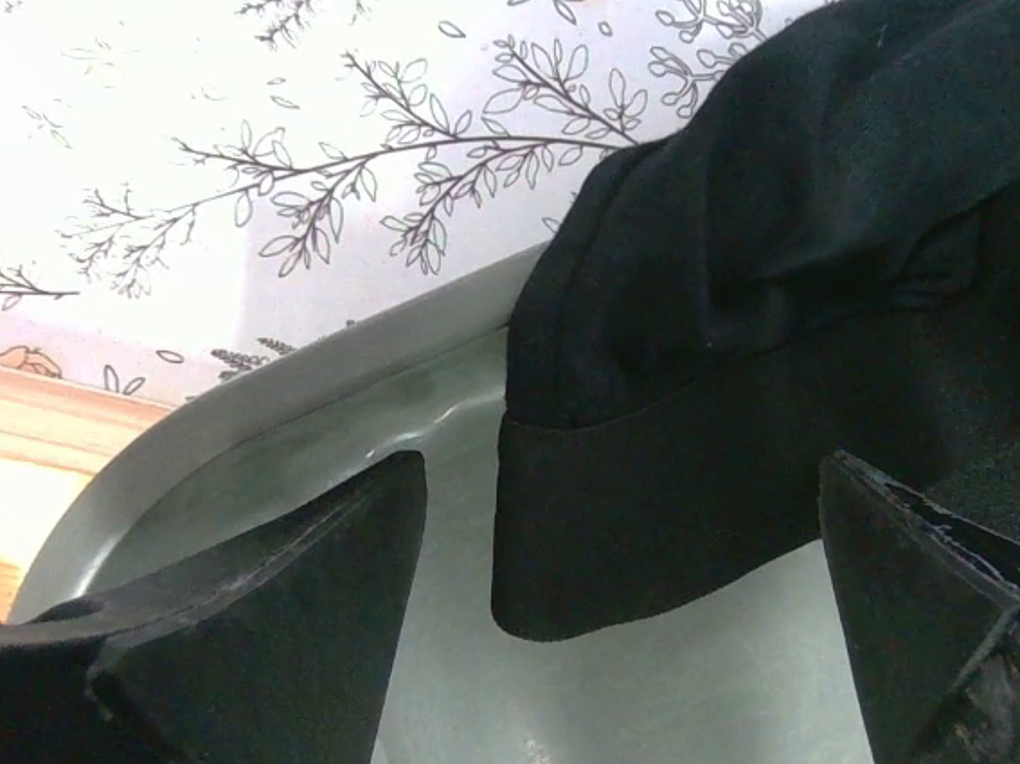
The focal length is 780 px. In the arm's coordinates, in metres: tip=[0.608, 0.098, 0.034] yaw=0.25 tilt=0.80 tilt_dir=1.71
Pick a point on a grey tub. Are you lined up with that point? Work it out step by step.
Grey tub: pixel (688, 705)
Spot straight below the gripper: (619, 464)
Offset right in the picture ≈ 0.020 m
Offset up in the picture ≈ -0.064 m
Picture right, in the arm's axes = (cos(yaw), sin(yaw)) = (cos(0.25), sin(0.25)) = (0.969, 0.247)
Picture up, in the arm's axes = (-sin(yaw), cos(yaw)) = (-0.247, 0.969)
Move = offset right × picture right + offset up × picture up = 0.020 × (0.969, 0.247) + (-0.064) × (-0.247, 0.969) = (0.035, -0.057) m
New position = tip + move = (0.608, 0.098) + (0.035, -0.057) = (0.643, 0.041) m
Distance to move = √(0.035² + (-0.057)²) = 0.067 m
Lined up (within 0.02 m)? 0.067 ≥ 0.02, so no
